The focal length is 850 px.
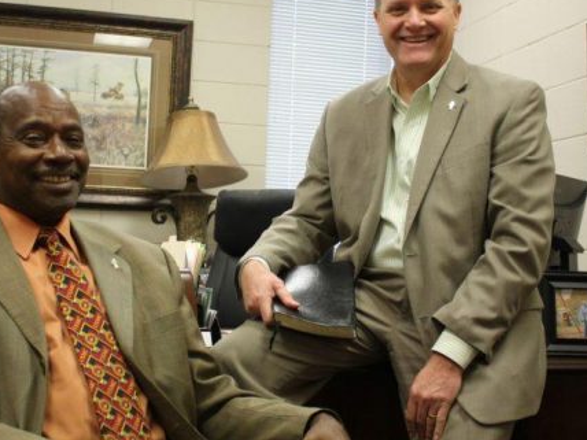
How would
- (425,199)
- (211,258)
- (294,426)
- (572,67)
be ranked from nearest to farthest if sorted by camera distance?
(294,426)
(425,199)
(572,67)
(211,258)

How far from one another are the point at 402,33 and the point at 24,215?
0.92 m

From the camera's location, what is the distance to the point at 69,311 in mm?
1497

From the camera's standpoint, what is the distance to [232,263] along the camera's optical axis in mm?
3557

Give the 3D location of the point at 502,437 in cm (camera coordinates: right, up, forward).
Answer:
(40, -42, 165)

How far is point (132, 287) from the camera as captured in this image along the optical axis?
5.33 feet

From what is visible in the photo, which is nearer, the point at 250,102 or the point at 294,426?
the point at 294,426

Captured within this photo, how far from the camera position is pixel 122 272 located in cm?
163

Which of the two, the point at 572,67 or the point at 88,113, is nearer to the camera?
the point at 572,67

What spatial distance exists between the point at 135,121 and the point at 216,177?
1.89 feet

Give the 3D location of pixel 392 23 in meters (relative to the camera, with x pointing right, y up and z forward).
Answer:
(0.22, 0.44, 1.92)

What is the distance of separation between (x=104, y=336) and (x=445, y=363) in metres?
0.65

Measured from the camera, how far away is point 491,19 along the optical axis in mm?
3789

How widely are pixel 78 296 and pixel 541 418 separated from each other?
1.05 metres

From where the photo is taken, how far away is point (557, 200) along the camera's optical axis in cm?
235

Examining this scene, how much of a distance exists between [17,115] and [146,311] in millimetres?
438

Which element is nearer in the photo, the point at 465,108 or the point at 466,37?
the point at 465,108

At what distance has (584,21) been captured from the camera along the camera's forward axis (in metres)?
3.10

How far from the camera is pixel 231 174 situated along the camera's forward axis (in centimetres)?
398

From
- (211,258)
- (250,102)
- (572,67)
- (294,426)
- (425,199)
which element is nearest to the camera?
(294,426)

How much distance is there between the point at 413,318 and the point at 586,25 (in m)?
1.77

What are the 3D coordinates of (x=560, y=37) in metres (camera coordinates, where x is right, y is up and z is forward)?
(1.02, 0.70, 3.25)

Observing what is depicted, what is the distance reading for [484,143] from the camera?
5.87 feet
